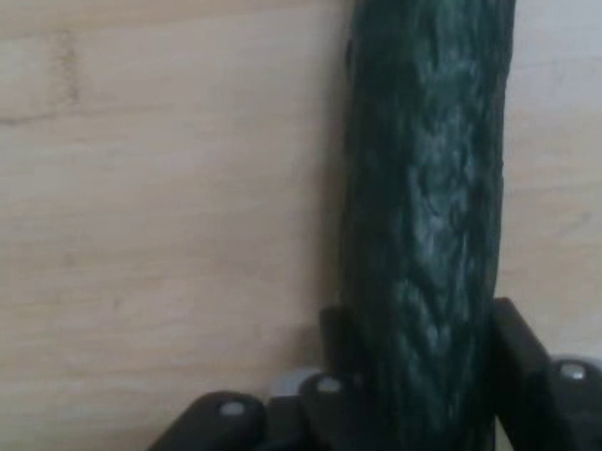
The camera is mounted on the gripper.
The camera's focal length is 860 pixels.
Prompt: Is the spot at pixel <311, 226> or is the spot at pixel <363, 57> the farther one from the camera?
Response: The spot at pixel <311, 226>.

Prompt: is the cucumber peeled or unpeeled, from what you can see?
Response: The visible part is unpeeled.

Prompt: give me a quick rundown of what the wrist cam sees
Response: A long dark green vegetable lies on a pale wood-grain surface, running out of the top of the frame. Black gripper fingers come in from the bottom edge on either side of it. Nothing else is on the visible part of the surface.

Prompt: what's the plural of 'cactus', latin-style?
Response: Cacti

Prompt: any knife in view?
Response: No, no knife visible.

Prompt: Assess if the wooden cutting board seen at <63, 224> is at a larger distance from the camera than the cucumber seen at <432, 197>. True or false?
Response: True.

